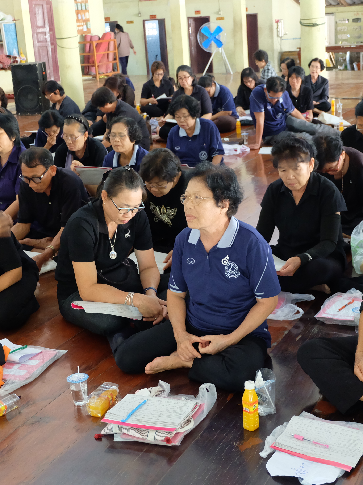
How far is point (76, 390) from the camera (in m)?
2.663
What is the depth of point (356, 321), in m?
3.135
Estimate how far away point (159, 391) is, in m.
2.672
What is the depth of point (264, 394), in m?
2.523
